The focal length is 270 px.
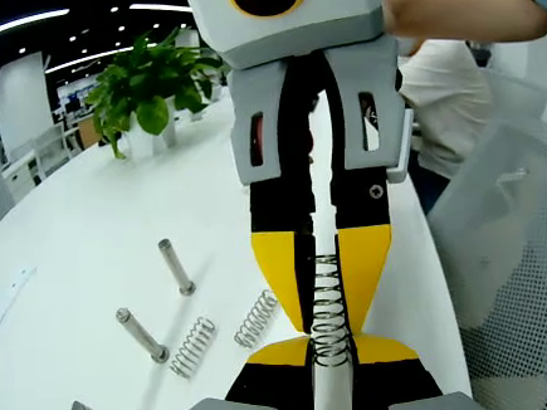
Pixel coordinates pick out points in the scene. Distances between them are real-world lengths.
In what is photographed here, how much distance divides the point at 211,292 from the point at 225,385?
9.5 cm

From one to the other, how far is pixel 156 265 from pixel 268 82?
0.802ft

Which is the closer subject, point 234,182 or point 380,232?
point 380,232

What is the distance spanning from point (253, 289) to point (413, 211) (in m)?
0.209

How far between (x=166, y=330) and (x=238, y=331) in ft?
0.242

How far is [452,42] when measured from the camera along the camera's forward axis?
1.758 feet

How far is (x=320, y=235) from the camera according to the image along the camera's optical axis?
286 mm

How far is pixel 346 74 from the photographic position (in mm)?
104

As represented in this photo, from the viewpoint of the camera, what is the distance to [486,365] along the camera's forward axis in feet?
0.454

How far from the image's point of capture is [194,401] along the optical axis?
150mm

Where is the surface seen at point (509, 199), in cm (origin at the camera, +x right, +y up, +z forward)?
(20.9, 0.7, 17.1)

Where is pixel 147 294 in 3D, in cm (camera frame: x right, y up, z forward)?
(-13.5, -9.0, 24.7)

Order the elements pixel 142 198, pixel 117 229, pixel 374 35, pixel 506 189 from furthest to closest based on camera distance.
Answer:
pixel 142 198, pixel 117 229, pixel 506 189, pixel 374 35

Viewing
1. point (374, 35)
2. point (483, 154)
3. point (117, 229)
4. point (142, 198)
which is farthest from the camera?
point (142, 198)

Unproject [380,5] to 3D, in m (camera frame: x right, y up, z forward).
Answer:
(0.038, 0.081, 0.079)

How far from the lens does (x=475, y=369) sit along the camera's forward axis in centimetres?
14.4

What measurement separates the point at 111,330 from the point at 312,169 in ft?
1.194

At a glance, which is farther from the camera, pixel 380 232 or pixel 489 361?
pixel 489 361

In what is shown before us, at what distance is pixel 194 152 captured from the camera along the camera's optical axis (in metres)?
0.591

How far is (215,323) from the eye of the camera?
21.0 cm

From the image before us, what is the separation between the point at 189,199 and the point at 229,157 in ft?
0.500

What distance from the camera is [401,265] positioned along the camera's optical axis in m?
0.228
